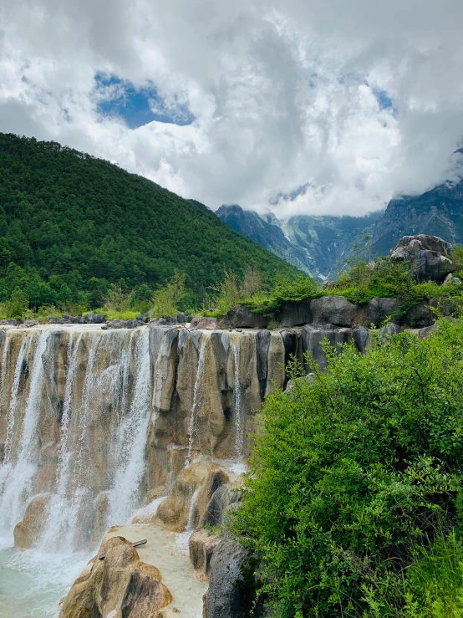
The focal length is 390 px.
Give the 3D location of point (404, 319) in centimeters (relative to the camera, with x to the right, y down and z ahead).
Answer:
(663, 39, 1492)

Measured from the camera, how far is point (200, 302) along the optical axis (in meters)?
41.4

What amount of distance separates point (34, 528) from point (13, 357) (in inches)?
280

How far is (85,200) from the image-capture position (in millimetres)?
52438

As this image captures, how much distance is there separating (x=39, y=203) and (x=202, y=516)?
47.4 metres

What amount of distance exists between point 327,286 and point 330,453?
53.0 feet

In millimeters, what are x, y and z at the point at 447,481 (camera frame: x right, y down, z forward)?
(2164, 1724, 3889)

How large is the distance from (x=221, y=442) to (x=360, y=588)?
10252mm

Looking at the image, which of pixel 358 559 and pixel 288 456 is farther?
pixel 288 456

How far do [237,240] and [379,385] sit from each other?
54955mm

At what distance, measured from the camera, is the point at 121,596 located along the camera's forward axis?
26.9 ft

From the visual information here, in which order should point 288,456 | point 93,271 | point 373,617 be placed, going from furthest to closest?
point 93,271 > point 288,456 > point 373,617

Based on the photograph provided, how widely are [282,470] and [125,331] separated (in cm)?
1175

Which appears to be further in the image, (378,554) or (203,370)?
(203,370)

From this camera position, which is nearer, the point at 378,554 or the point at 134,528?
the point at 378,554

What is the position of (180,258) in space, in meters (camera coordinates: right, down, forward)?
(-6.29, -6.24, 48.31)

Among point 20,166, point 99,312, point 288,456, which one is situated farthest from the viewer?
point 20,166

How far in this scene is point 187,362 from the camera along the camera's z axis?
14.2 metres

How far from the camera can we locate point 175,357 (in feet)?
47.3

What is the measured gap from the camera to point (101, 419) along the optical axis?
1541 centimetres

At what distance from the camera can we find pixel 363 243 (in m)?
27.4

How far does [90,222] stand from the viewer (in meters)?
48.4

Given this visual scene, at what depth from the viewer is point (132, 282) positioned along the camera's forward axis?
42.5 meters
